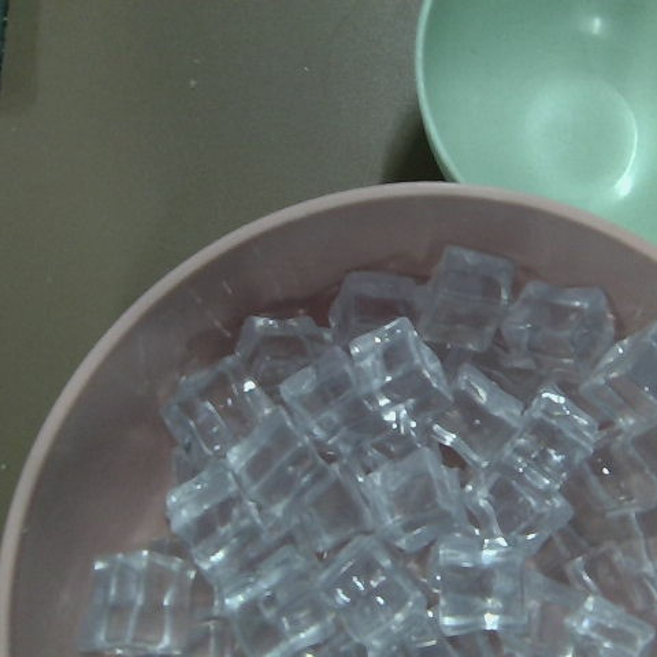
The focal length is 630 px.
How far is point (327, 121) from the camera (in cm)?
25.8
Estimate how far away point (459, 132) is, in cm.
24.1
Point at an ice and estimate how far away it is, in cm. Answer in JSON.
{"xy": [140, 605], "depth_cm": 17.1}
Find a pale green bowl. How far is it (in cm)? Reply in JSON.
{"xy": [653, 115], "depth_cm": 25.2}
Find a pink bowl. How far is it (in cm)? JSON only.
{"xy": [91, 492], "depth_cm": 16.6}
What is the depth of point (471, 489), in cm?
19.4
